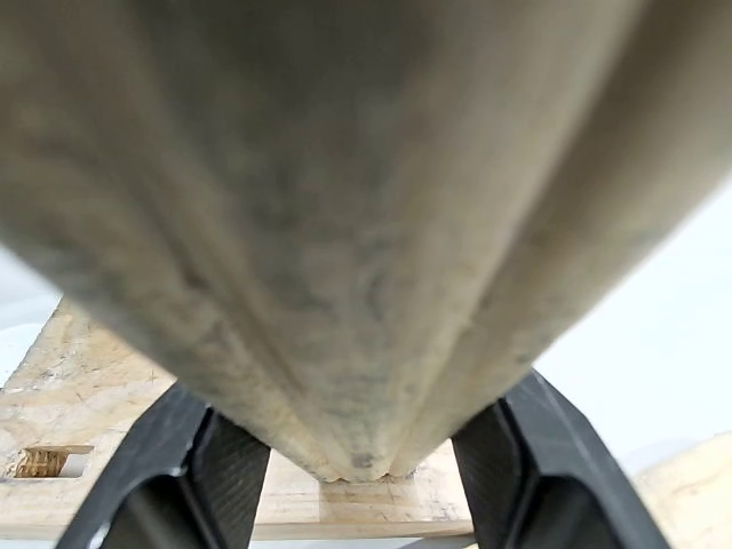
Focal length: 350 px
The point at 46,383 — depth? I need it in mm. 141
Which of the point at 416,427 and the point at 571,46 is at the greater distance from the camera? point at 416,427
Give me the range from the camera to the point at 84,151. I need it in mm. 35
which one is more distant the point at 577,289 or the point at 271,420 point at 271,420
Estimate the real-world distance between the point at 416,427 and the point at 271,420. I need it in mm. 29
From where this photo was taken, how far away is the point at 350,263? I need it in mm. 45
